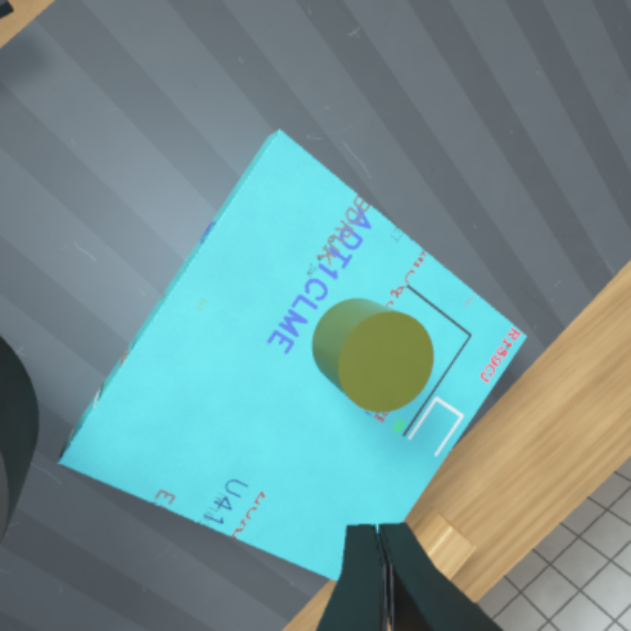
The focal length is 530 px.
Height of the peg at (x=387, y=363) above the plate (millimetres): 30 mm
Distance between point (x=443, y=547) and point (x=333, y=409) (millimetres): 91 mm
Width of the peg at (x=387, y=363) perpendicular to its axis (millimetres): 35 mm
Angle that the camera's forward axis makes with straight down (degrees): 20 degrees
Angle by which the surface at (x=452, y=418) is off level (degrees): 0 degrees
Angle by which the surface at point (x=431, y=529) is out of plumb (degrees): 0 degrees
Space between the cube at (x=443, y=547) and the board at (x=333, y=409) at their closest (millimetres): 22 mm
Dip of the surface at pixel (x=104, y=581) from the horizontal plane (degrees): 0 degrees
